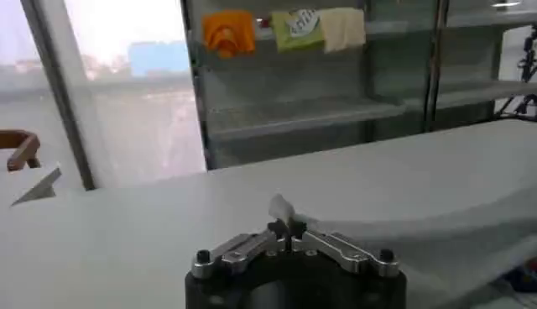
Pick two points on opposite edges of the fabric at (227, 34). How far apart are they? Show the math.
True span ≈ 18.0 cm
Edges: (204, 36), (254, 33)
Span in pixels = √((254 − 204)² + (36 − 33)²) = 50 px
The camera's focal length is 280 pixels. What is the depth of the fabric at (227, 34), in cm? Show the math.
Distance = focal length × true span ÷ span in pixels = 280 × 18.0 ÷ 50 = 100.8 cm
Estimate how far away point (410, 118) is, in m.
1.467
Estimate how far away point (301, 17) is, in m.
1.046
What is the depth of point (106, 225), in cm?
40.1
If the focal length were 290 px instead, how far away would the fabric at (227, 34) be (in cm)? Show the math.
Distance = focal length × true span ÷ span in pixels = 290 × 18.0 ÷ 50 = 104.4 cm
